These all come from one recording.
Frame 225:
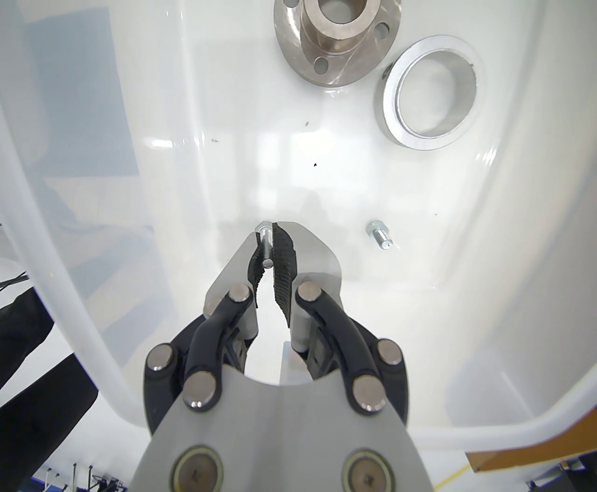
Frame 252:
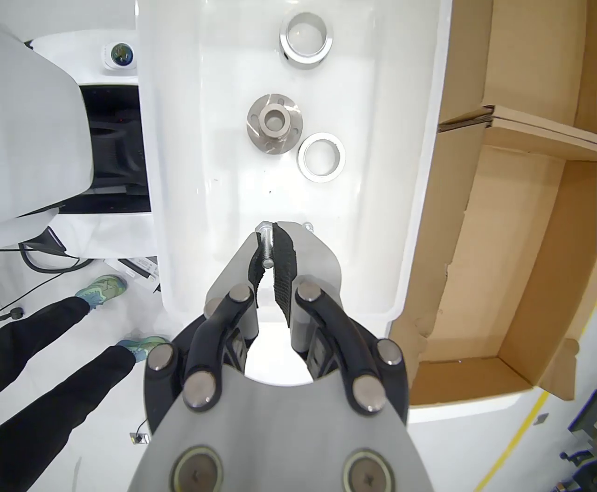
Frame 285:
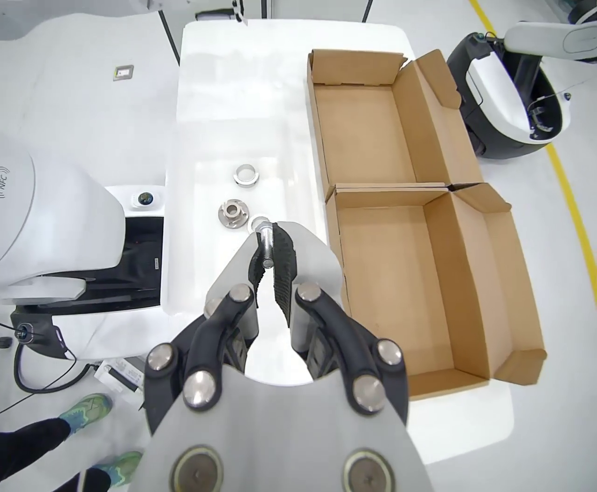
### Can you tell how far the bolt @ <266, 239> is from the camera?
I'd estimate 12.6 cm.

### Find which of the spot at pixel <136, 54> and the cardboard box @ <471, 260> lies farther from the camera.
The spot at pixel <136, 54>, I'd say.

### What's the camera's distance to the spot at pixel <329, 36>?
I'd estimate 55.9 cm.

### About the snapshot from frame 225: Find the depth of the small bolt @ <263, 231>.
Looks like 12.7 cm.

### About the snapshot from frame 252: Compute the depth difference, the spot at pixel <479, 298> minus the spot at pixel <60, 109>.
8.5 cm farther.

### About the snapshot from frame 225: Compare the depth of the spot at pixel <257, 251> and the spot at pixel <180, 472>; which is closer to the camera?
Should be the spot at pixel <180, 472>.

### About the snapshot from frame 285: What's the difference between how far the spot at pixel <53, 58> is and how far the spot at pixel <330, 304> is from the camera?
The spot at pixel <53, 58> is farther by 121.1 cm.

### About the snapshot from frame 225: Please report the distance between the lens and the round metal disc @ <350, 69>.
Its depth is about 10.2 cm.

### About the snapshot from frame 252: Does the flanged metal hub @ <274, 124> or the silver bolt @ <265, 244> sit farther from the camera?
I'd go with the flanged metal hub.

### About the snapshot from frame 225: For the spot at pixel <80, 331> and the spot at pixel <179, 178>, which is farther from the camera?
That would be the spot at pixel <179, 178>.

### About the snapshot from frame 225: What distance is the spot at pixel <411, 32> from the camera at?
10.0 cm from the camera.

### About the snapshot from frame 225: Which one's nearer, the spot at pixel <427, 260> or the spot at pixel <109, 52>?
Pretty sure it's the spot at pixel <109, 52>.

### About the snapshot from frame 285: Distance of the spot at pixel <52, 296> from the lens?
Roughly 33.2 cm.

